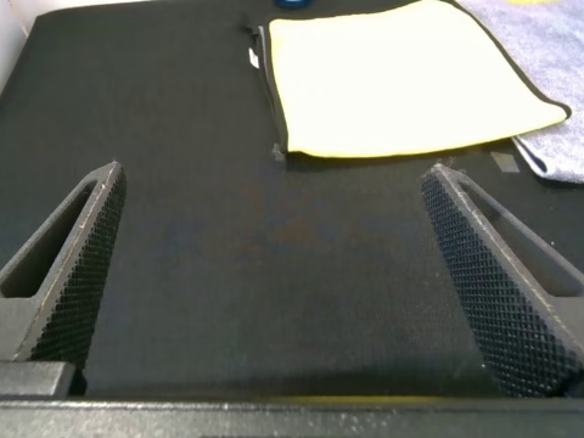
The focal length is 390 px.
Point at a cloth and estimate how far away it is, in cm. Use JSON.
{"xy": [400, 84], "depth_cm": 47.5}
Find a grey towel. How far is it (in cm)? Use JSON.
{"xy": [566, 38], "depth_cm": 51.3}
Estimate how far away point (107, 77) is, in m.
0.543
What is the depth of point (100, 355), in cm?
30.8
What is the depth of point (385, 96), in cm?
46.2
